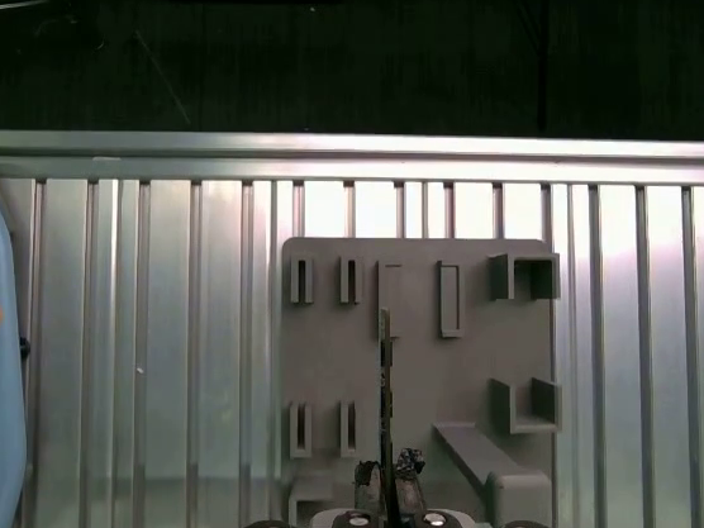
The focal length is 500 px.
- Depth estimate for the grey slotted holder plate at (470, 343), please.
[A] 384 millimeters [B] 186 millimeters [C] 551 millimeters [D] 267 millimeters
- [A]
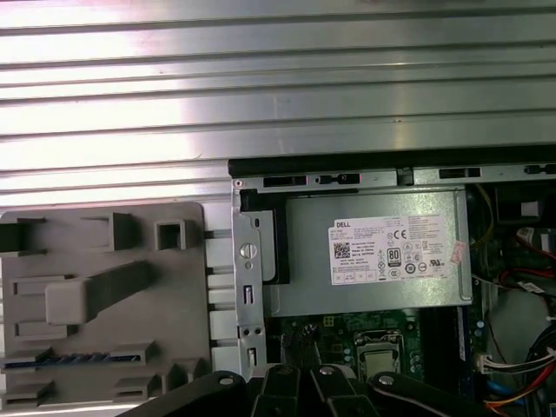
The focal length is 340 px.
- Depth estimate for the spot at pixel (455, 51), please.
[A] 743 millimeters [B] 393 millimeters
- [B]
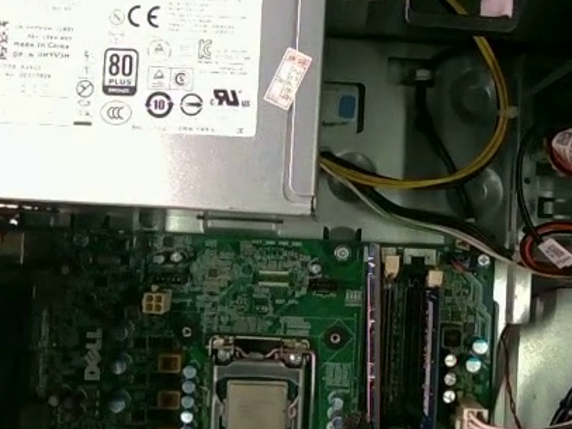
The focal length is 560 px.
- Depth estimate for the PSU at (104, 44), please.
[A] 332 millimeters [B] 147 millimeters [C] 98 millimeters [D] 221 millimeters
- [B]
